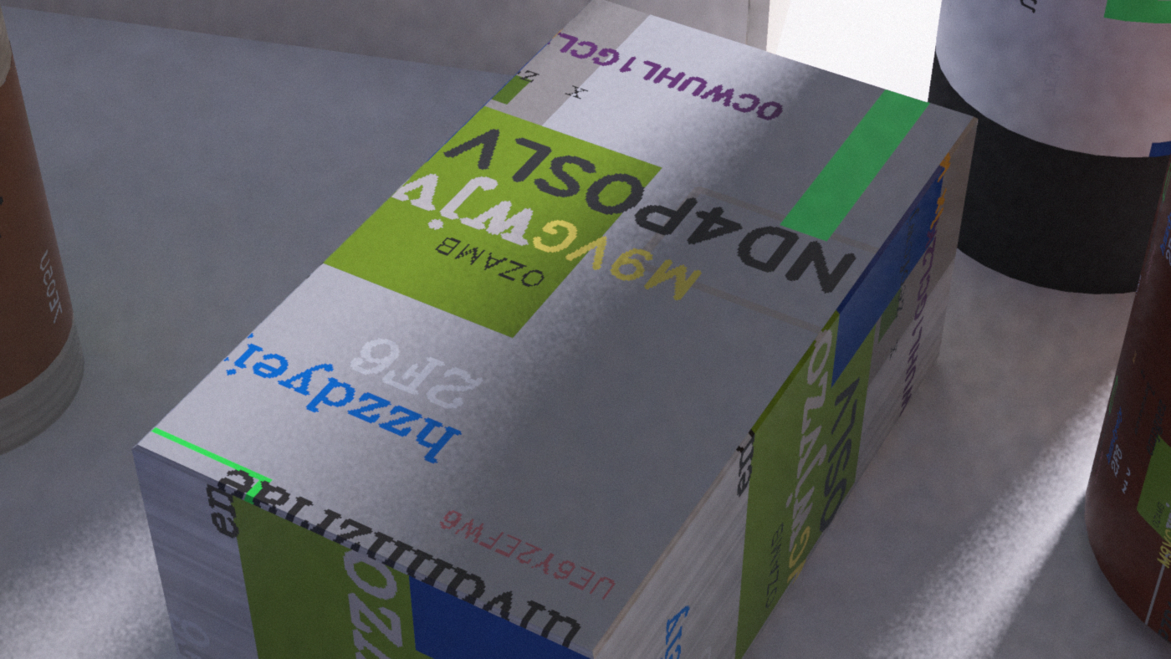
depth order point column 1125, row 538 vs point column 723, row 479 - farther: Point column 1125, row 538.
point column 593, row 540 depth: 0.31 meters.
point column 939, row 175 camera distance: 0.39 meters.
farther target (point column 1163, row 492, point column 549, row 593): Point column 1163, row 492.
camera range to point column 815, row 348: 0.35 meters.
